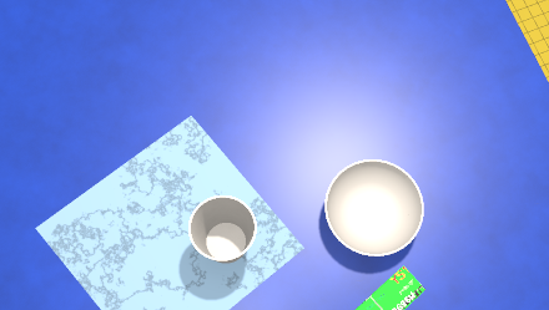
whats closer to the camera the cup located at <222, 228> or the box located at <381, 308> The nearer one is the box.
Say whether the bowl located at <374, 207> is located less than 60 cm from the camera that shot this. No
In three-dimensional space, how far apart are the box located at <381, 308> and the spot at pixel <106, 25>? Approximately 61.3 cm.
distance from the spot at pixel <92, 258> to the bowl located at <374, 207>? Just about 40.6 cm.
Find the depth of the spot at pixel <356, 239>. It's about 105.6 cm away.
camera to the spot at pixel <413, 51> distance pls Somewhere near 116.3 cm.
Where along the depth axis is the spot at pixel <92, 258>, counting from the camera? Maybe 105.4 cm.
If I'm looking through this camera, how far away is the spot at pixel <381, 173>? Maybe 107.5 cm.
